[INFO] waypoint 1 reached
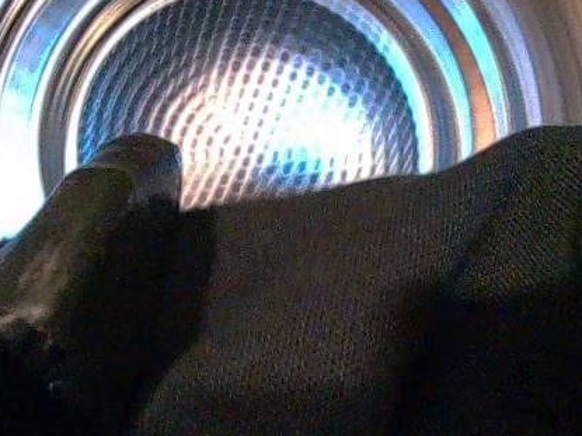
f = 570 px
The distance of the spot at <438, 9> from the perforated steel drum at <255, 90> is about 16.3 cm.
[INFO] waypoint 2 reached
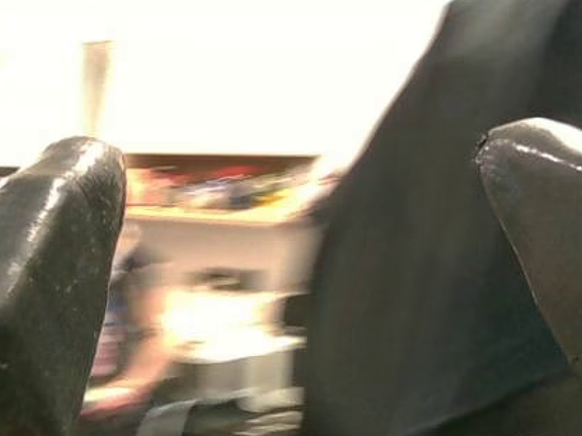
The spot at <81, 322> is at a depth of 7.5 cm.
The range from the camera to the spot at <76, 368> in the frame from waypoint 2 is 7.3 cm.
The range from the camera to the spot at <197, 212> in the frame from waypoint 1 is 10.1 cm.
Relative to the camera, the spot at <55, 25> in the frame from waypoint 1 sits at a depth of 44.6 cm.
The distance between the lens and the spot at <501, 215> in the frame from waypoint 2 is 10.0 cm.
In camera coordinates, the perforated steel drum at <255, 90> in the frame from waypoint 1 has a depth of 47.4 cm.
